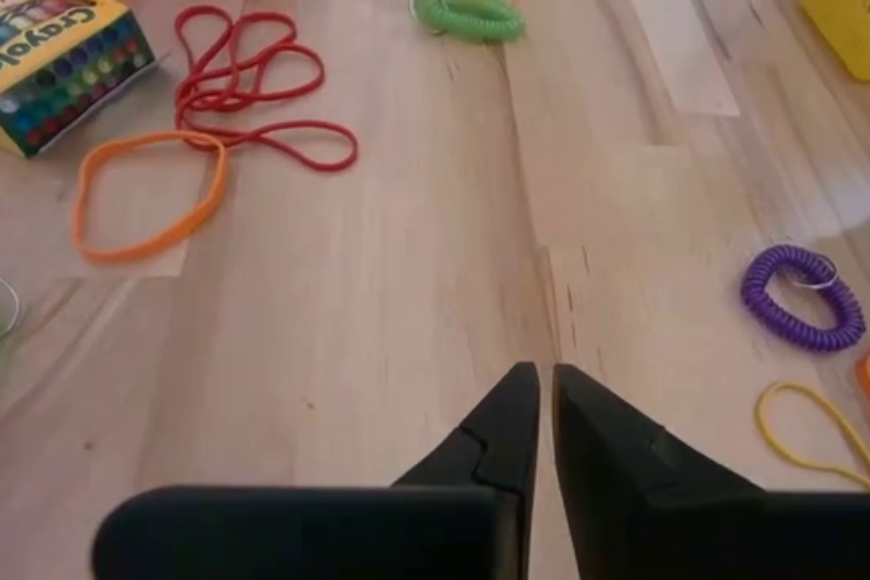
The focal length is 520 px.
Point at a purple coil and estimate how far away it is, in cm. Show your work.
Location: (785, 256)
Edge pixels: (759, 255), (849, 345)
Apparent size = √((849 − 759)² + (345 − 255)²) = 127 px
True size ≈ 5.2 cm
Distance = focal length × true size ÷ apparent size = 520 × 5.2 ÷ 127 = 21.3 cm
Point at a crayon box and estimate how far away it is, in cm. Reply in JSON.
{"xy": [73, 53], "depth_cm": 20.5}
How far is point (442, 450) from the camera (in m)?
0.068
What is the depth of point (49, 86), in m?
0.201
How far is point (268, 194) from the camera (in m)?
0.217
